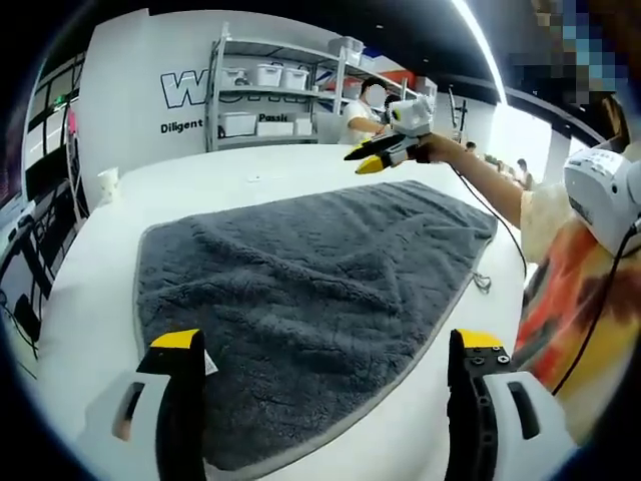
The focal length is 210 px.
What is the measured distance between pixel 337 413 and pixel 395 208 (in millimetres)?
372

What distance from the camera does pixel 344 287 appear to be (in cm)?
20.7

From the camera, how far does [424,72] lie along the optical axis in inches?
139.07

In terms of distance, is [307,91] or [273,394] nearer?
[273,394]

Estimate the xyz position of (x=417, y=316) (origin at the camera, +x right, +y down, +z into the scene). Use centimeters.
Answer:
(8.9, 7.4, 18.1)

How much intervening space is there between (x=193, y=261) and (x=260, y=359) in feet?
0.479

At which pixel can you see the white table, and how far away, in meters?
[230, 175], 0.517 meters

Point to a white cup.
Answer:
[107, 185]

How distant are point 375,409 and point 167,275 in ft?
0.768

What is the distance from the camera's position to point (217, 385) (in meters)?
0.106

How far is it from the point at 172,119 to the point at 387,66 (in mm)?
4141

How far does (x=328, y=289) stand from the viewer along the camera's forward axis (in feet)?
0.667

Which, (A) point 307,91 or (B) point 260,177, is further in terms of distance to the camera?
(A) point 307,91

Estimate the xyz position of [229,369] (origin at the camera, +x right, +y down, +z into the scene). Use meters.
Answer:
(-0.067, 0.092, 0.119)

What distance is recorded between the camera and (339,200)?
1.325ft

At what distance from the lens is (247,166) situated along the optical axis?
0.612m

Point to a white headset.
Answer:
(601, 195)

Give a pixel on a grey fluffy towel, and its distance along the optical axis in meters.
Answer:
[300, 281], 0.209 meters

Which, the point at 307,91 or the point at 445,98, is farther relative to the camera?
the point at 445,98

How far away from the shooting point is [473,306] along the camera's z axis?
0.197 m

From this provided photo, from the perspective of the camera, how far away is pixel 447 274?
0.240 meters
